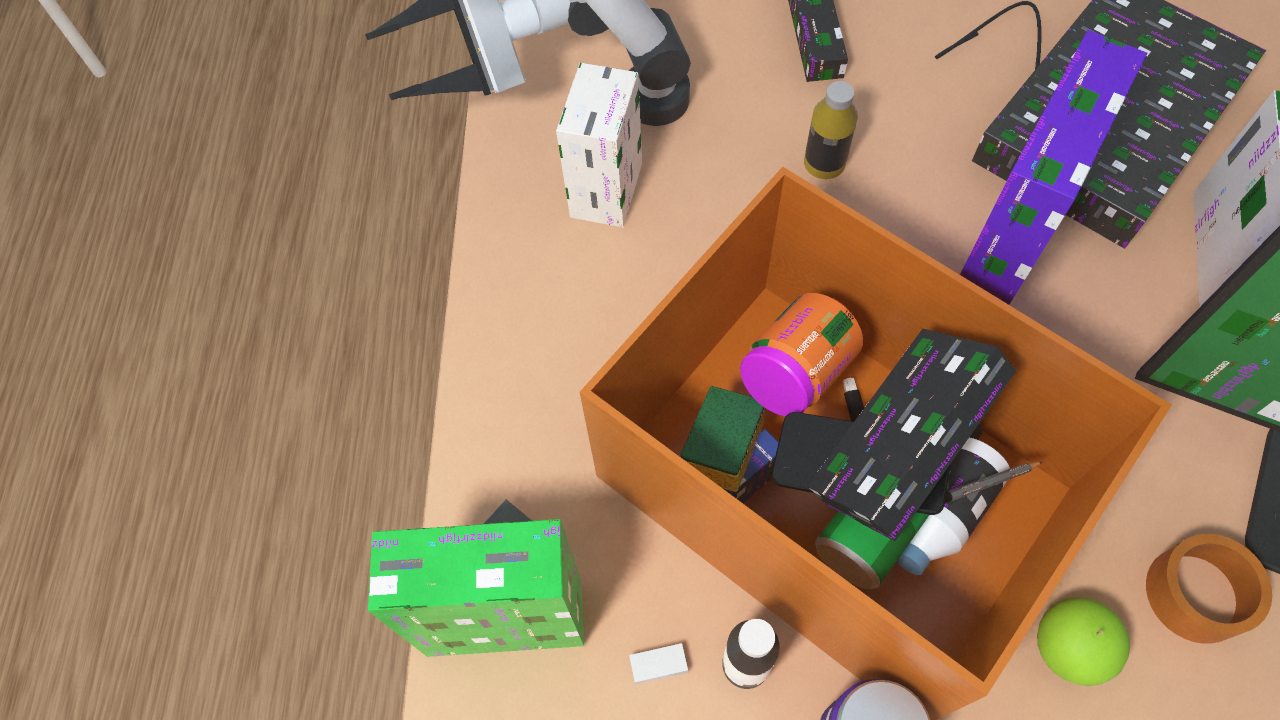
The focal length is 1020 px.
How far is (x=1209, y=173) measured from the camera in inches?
45.97

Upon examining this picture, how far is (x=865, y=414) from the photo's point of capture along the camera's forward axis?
906 mm

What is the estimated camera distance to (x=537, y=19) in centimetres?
113.0

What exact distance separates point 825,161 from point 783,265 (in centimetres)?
17.8

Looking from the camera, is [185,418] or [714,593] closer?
[714,593]

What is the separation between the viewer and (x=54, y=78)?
2326mm

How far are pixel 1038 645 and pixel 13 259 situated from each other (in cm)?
209.6

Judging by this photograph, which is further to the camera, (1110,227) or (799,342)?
(1110,227)

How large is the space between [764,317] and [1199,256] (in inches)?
19.81

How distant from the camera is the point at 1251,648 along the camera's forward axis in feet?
3.210

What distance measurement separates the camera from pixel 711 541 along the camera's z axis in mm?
958

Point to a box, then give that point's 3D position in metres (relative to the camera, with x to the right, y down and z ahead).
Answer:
(478,587), at (-0.128, 0.181, 0.807)

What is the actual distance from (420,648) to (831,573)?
40.3 centimetres

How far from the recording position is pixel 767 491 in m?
1.057

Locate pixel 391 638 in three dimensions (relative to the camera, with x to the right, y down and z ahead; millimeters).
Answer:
(-430, 481, 1756)

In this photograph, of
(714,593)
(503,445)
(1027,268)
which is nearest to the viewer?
(1027,268)

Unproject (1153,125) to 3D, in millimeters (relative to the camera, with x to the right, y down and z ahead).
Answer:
(596, -272, 1179)

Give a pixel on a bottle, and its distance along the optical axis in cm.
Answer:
(831,132), 114.9 cm

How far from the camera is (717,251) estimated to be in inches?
36.88
